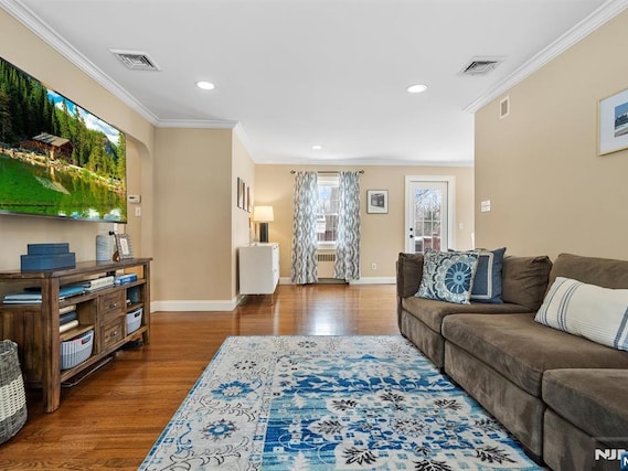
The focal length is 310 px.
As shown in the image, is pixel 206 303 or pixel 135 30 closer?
pixel 135 30

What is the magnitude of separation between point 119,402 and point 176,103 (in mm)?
2954

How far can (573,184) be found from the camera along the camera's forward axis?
2346mm

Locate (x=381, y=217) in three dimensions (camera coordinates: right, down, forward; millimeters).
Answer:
(1386, -361, 6516)

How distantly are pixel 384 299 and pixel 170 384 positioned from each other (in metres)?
3.50

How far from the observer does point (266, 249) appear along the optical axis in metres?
4.47

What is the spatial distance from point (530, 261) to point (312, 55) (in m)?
2.33

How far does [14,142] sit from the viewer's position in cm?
182

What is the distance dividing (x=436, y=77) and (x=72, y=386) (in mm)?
3774

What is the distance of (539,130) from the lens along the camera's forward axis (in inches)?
105

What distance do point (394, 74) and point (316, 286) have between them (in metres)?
4.20

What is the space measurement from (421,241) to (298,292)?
287 cm

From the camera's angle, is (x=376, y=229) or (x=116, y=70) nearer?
(x=116, y=70)

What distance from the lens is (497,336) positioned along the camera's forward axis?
1.74 m

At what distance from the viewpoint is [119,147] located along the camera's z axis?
2951mm

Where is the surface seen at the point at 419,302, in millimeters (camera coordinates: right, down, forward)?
(893, 569, 2669)

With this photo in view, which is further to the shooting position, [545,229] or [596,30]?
[545,229]

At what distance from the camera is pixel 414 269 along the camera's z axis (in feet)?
9.77

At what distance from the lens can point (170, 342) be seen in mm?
2941

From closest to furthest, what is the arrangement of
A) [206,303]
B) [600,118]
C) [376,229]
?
[600,118]
[206,303]
[376,229]

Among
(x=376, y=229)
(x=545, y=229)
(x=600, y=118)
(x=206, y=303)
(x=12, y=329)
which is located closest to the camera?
(x=12, y=329)

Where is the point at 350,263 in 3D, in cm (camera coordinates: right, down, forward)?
(73, 56, 633)

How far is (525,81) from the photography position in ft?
9.22
